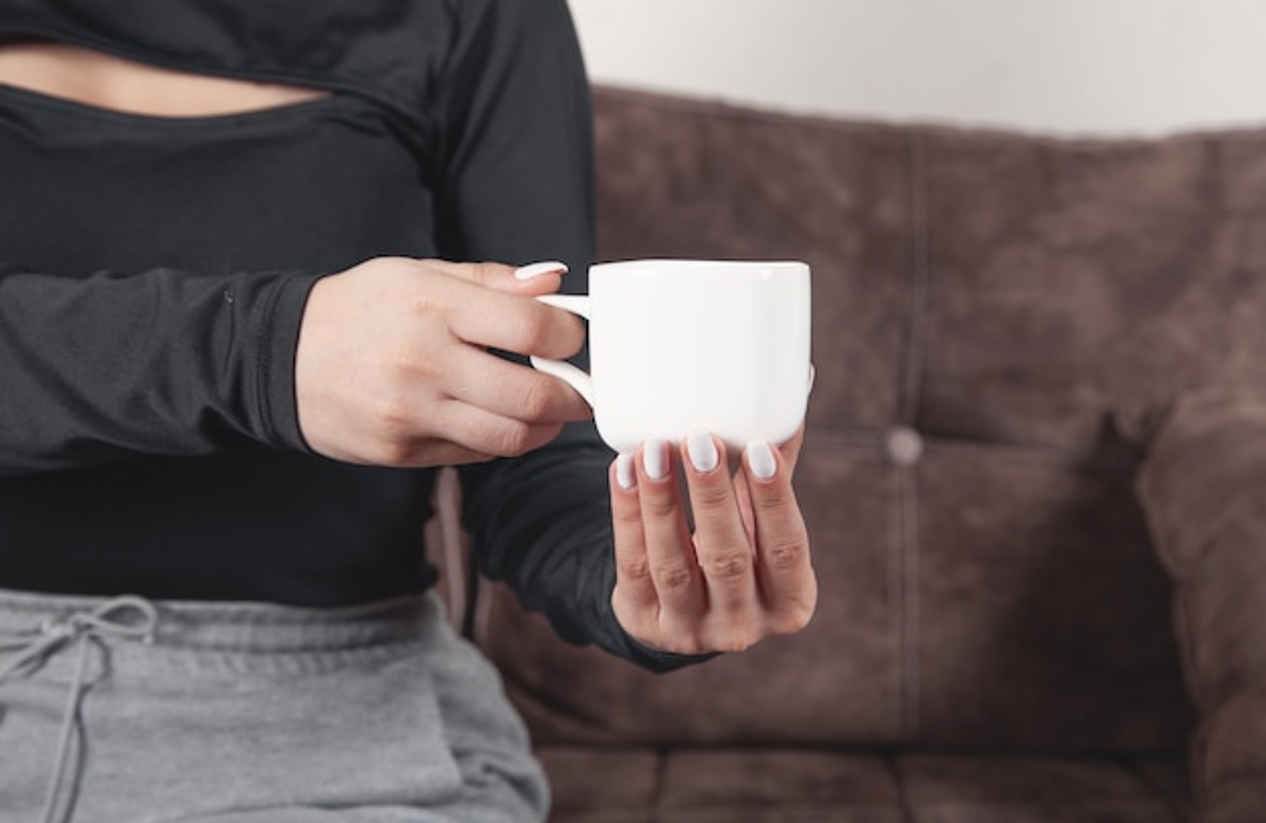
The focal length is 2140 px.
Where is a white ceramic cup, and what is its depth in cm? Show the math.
Position in the image: (692, 350)
Edges: (532, 358), (807, 348)
Span in pixels = √((807 - 532)² + (358 - 348)²) = 275 px
True span ≈ 10.6 cm
Distance = focal length · true span / span in pixels = 2140 · 10.6 / 275 = 82.5 cm
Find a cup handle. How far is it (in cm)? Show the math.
Position in the image: (561, 364)
Edges: (563, 296), (591, 407)
Span in pixels = √((591 - 563)² + (407 - 296)²) = 114 px
True span ≈ 4.6 cm
Distance = focal length · true span / span in pixels = 2140 · 4.6 / 114 = 86.4 cm
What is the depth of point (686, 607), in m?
0.932
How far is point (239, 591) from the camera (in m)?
1.134
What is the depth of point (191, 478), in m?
1.112
